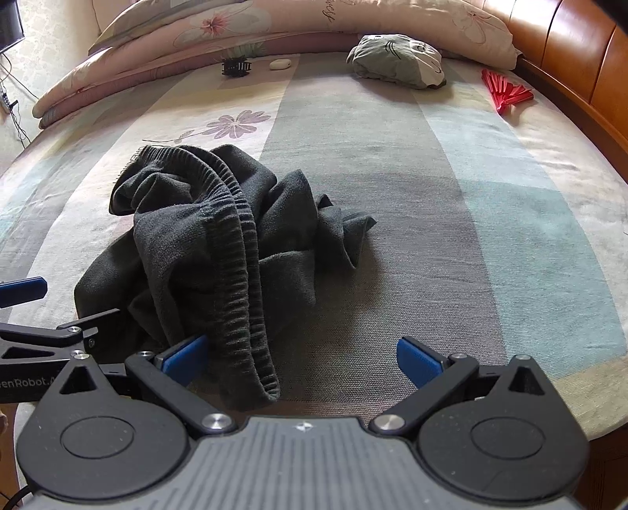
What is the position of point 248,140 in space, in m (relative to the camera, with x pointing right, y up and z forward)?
(-0.082, 0.189, 0.391)

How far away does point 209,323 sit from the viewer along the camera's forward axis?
148mm

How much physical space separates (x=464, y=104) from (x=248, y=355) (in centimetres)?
56.8

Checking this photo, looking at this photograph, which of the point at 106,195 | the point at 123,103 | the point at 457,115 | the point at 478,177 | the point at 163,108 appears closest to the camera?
the point at 478,177

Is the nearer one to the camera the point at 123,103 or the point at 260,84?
the point at 260,84

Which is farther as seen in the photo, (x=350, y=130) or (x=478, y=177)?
(x=350, y=130)

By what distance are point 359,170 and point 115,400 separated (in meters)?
0.320

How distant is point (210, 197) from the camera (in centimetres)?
17.0

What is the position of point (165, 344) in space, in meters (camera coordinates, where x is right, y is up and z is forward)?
(-0.092, -0.049, 0.172)

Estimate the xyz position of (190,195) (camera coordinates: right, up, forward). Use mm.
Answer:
(-77, 50, 184)

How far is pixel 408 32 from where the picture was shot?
55.4 cm

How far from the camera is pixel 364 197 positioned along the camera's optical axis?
29.2 cm

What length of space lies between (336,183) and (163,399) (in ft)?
0.940

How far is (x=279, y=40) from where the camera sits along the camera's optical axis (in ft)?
2.100

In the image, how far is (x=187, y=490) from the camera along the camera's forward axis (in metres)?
0.036

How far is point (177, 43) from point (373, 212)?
2.754 ft

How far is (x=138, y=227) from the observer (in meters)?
0.158

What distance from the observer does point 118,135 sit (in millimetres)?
488

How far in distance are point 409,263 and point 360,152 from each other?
0.563 ft

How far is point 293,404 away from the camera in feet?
0.610

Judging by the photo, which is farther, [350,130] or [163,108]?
[163,108]

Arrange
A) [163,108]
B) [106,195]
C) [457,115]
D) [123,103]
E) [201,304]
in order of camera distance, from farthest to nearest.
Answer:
[123,103] > [163,108] > [457,115] > [106,195] > [201,304]

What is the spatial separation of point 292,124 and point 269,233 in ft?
0.935
